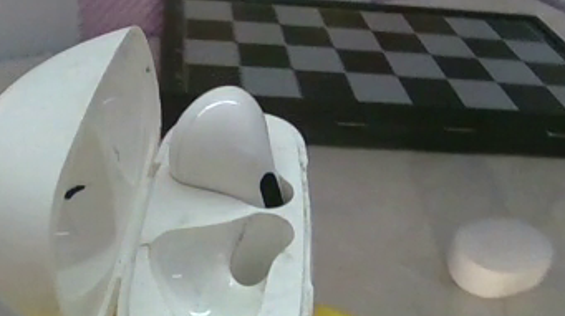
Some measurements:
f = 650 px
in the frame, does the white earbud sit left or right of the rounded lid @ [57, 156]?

Right

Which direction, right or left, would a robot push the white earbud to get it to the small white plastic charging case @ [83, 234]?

Left

